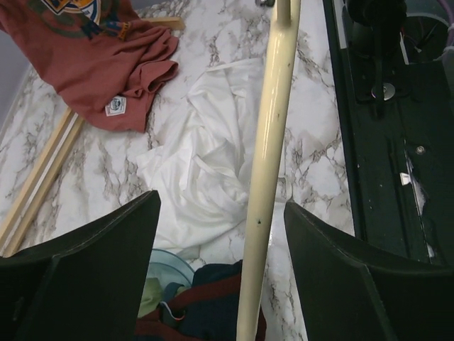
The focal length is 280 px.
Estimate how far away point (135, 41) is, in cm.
52.9
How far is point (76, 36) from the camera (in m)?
0.53
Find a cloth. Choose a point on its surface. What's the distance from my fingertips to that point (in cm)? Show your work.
Where the fingertips would meet: pixel (216, 209), depth ~ 14.9 cm
Cloth: pixel (103, 57), depth ~ 51.6 cm
Ahead = object depth - fingertip depth = 51.6 - 14.9 = 36.7 cm
Right of the fingertips ~ -22.9 cm
Down from the fingertips ~ -23.7 cm
Distance = sqrt(ahead**2 + right**2 + down**2) = sqrt(36.7**2 + (-22.9)**2 + (-23.7)**2) = 49.3 cm
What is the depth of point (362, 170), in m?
0.36
